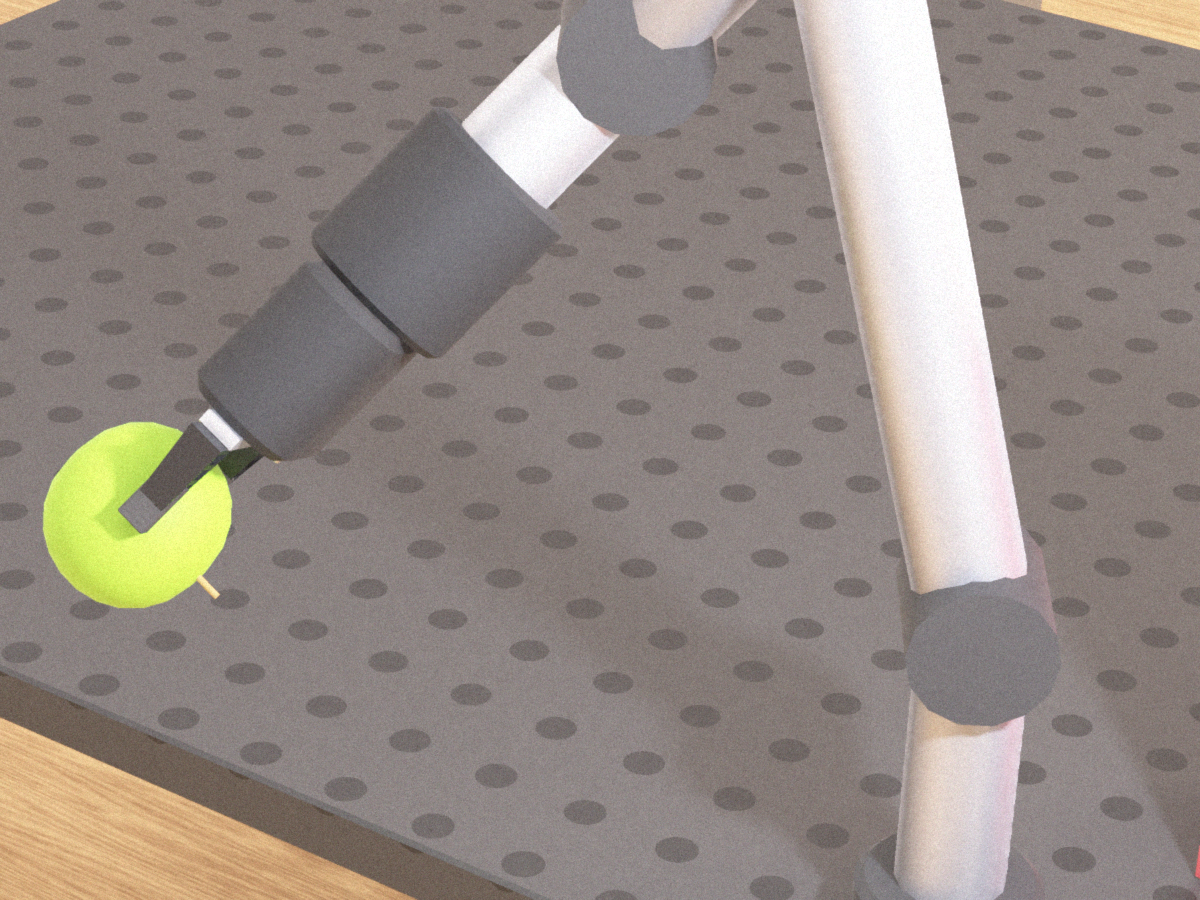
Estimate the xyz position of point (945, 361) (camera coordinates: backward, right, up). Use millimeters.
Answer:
(-1145, 122, 31)

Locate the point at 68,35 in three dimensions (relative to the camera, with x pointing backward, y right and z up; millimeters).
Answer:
(-2127, -349, 273)

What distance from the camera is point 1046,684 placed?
1.196m

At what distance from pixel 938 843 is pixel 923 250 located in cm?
25.2

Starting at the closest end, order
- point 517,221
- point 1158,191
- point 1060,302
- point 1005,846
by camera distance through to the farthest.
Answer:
point 517,221
point 1005,846
point 1060,302
point 1158,191

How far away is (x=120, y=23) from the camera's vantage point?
214.9 centimetres

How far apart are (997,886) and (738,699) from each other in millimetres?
216

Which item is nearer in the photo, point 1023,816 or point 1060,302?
point 1023,816

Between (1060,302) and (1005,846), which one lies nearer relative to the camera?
(1005,846)

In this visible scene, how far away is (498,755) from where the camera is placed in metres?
1.402

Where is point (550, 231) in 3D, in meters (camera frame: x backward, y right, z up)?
(-1.178, -0.018, 0.080)

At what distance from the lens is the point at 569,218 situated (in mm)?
1898

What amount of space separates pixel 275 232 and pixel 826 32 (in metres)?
0.821

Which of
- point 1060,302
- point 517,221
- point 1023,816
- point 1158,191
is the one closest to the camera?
point 517,221

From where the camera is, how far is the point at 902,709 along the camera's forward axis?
4.740ft

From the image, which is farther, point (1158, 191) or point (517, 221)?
point (1158, 191)

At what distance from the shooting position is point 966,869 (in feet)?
4.094

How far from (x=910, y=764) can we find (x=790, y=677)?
0.742ft

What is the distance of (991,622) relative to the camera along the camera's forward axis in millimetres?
1183

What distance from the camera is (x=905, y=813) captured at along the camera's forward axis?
4.113ft

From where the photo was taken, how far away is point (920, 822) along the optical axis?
1.245 m

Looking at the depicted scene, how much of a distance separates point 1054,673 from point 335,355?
0.289 metres

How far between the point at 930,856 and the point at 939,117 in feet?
0.996
